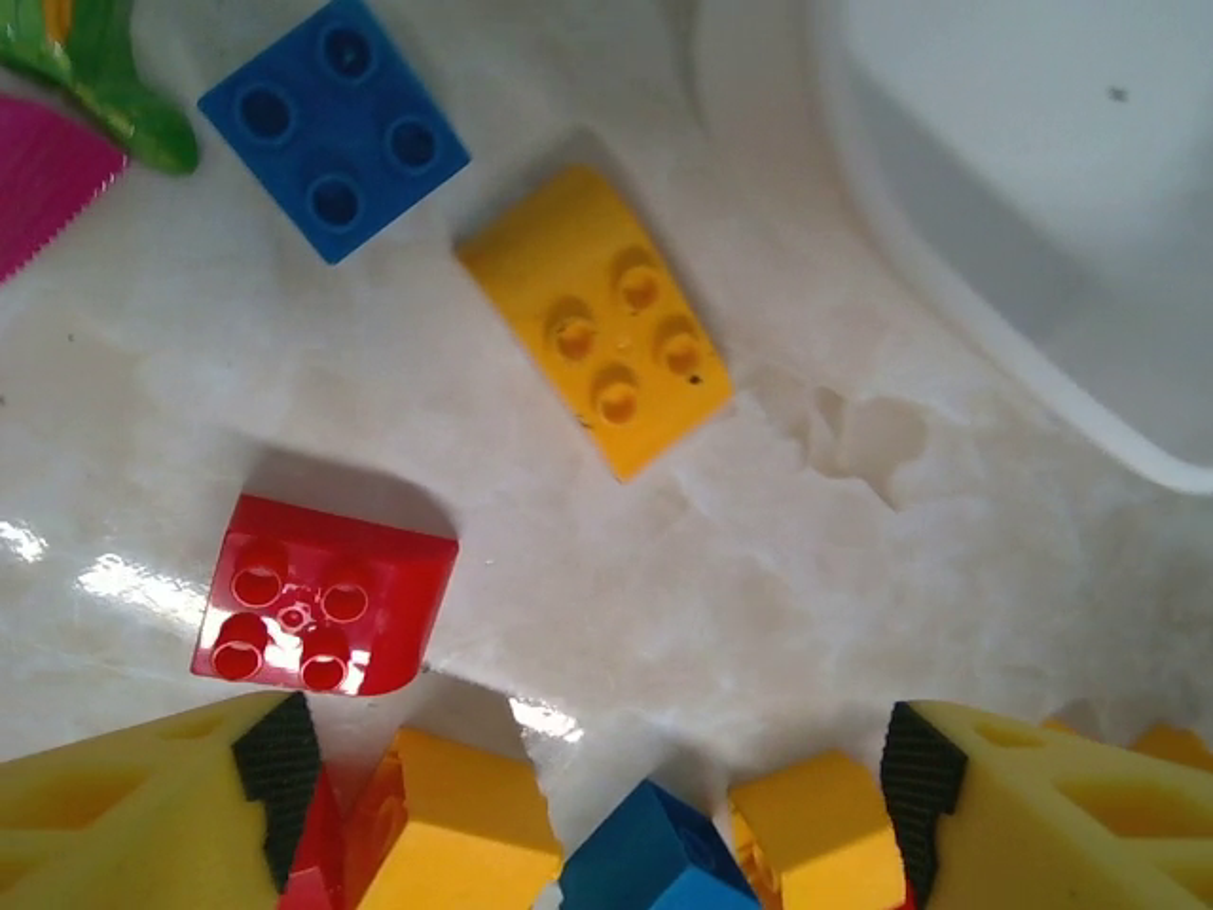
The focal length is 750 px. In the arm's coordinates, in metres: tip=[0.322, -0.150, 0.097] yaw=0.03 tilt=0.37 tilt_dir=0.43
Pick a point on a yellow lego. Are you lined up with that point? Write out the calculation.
Yellow lego: at (592, 315)
Where the gripper would land: (473, 503)
Gap right in the picture ≈ 0.022 m
Gap up in the picture ≈ 0.043 m
Picture right, in the arm's axes = (cos(yaw), sin(yaw)) = (cos(0.03), sin(0.03)) = (1.000, 0.030)
Picture up, in the arm's axes = (-sin(yaw), cos(yaw)) = (-0.030, 1.000)
Move = gap right × picture right + gap up × picture up = 0.022 × (1.000, 0.030) + 0.043 × (-0.030, 1.000) = (0.021, 0.044) m
New position = tip + move = (0.322, -0.150) + (0.021, 0.044) = (0.343, -0.106) m
Length of the move = √(0.021² + 0.044²) = 0.049 m
Lined up (within 0.02 m)? 0.049 ≥ 0.02, so no
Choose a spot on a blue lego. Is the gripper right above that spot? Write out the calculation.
Blue lego: at (334, 124)
Where the gripper would land: (473, 503)
Gap right in the picture ≈ -0.023 m
Gap up in the picture ≈ 0.077 m
Picture right, in the arm's axes = (cos(yaw), sin(yaw)) = (cos(0.03), sin(0.03)) = (1.000, 0.030)
Picture up, in the arm's axes = (-sin(yaw), cos(yaw)) = (-0.030, 1.000)
Move = gap right × picture right + gap up × picture up = -0.023 × (1.000, 0.030) + 0.077 × (-0.030, 1.000) = (-0.025, 0.076) m
New position = tip + move = (0.322, -0.150) + (-0.025, 0.076) = (0.297, -0.074) m
Length of the move = √((-0.025)² + 0.076²) = 0.080 m
Lined up (within 0.02 m)? 0.080 ≥ 0.02, so no
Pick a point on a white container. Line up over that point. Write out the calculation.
White container: at (1062, 209)
Where the gripper would land: (473, 503)
Gap right in the picture ≈ 0.154 m
Gap up in the picture ≈ 0.064 m
Picture right, in the arm's axes = (cos(yaw), sin(yaw)) = (cos(0.03), sin(0.03)) = (1.000, 0.030)
Picture up, in the arm's axes = (-sin(yaw), cos(yaw)) = (-0.030, 1.000)
Move = gap right × picture right + gap up × picture up = 0.154 × (1.000, 0.030) + 0.064 × (-0.030, 1.000) = (0.152, 0.069) m
New position = tip + move = (0.322, -0.150) + (0.152, 0.069) = (0.474, -0.081) m
Length of the move = √(0.152² + 0.069²) = 0.167 m
Lined up before moving (within 0.02 m)? 0.167 ≥ 0.02, so no
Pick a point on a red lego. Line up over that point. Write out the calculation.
Red lego: at (323, 617)
Where the gripper would land: (473, 503)
Gap right in the picture ≈ -0.034 m
Gap up in the picture ≈ -0.013 m
Picture right, in the arm's axes = (cos(yaw), sin(yaw)) = (cos(0.03), sin(0.03)) = (1.000, 0.030)
Picture up, in the arm's axes = (-sin(yaw), cos(yaw)) = (-0.030, 1.000)
Move = gap right × picture right + gap up × picture up = -0.034 × (1.000, 0.030) + (-0.013) × (-0.030, 1.000) = (-0.034, -0.014) m
New position = tip + move = (0.322, -0.150) + (-0.034, -0.014) = (0.288, -0.164) m
Length of the move = √((-0.034)² + (-0.014)²) = 0.037 m
Lined up before moving (within 0.02 m)? 0.037 ≥ 0.02, so no
